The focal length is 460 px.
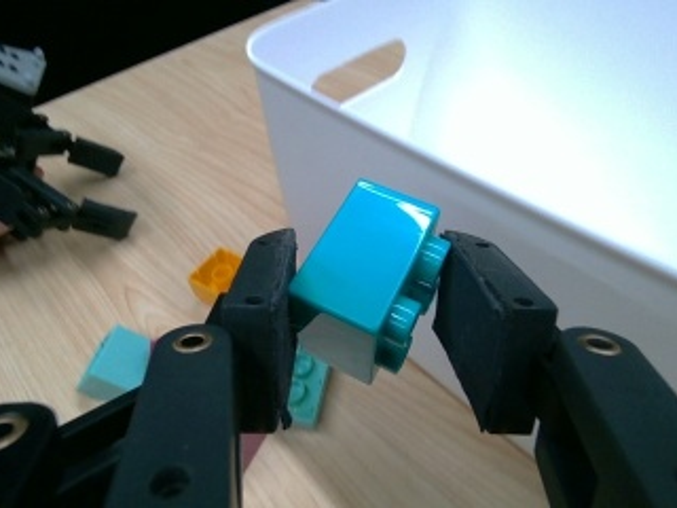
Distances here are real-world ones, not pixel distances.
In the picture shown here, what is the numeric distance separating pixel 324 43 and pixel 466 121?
0.136 metres

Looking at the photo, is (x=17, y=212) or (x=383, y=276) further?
(x=17, y=212)

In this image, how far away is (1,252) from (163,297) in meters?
0.151

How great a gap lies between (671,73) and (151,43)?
910 mm

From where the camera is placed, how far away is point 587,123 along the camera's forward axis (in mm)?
281

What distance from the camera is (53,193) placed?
0.301 meters

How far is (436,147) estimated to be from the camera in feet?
1.184

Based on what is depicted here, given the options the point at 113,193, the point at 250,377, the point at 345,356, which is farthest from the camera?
the point at 113,193

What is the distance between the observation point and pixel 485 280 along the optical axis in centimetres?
8.2

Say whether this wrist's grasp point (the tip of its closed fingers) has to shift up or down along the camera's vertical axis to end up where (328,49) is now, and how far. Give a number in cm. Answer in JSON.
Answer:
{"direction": "up", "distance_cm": 12.1}

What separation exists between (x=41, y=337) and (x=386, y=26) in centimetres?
29.0

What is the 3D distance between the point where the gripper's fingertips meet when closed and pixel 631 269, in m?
0.065

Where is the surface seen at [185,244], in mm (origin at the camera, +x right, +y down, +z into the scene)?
(-113, -7, 337)

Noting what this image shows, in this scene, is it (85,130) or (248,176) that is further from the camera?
(85,130)

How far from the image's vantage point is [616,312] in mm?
124

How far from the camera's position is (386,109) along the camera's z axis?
12.47 inches

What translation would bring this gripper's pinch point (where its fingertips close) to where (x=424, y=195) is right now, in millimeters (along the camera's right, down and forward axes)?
(22, -26, 44)

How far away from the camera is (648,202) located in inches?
10.92

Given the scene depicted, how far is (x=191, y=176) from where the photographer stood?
394mm

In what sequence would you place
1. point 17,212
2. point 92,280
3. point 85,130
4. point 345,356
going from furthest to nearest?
point 85,130, point 92,280, point 17,212, point 345,356

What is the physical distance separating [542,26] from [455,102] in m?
0.077

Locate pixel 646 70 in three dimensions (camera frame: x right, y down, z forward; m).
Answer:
(0.164, -0.097, 0.245)

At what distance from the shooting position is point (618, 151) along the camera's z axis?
27.6 cm

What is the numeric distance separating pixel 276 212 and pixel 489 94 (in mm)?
175

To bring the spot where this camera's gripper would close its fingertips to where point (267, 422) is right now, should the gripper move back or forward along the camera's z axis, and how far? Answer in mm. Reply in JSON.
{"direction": "back", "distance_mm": 33}

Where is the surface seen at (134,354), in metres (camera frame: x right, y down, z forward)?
(-0.112, 0.055, 0.250)

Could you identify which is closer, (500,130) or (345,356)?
(345,356)
